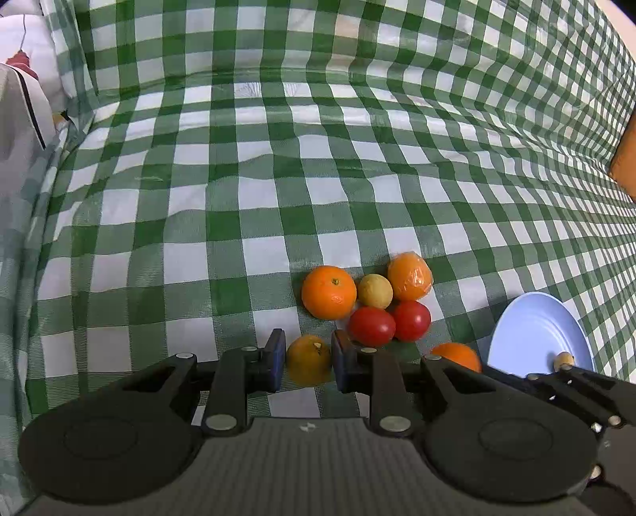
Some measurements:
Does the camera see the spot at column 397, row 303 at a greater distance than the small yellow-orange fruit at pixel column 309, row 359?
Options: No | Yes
Yes
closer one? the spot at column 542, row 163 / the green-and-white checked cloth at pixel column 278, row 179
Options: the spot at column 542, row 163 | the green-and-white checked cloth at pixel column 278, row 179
the green-and-white checked cloth at pixel column 278, row 179
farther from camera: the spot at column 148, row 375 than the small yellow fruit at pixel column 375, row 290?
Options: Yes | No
No
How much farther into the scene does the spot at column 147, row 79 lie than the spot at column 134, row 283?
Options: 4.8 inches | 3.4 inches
3.4 inches
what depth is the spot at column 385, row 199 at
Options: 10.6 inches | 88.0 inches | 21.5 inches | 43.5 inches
10.6 inches
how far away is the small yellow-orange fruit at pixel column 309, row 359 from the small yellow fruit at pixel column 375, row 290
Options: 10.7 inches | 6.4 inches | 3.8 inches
3.8 inches
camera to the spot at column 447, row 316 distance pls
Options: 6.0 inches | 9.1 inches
9.1 inches
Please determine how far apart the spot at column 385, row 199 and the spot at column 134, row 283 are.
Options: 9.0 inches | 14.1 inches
9.0 inches
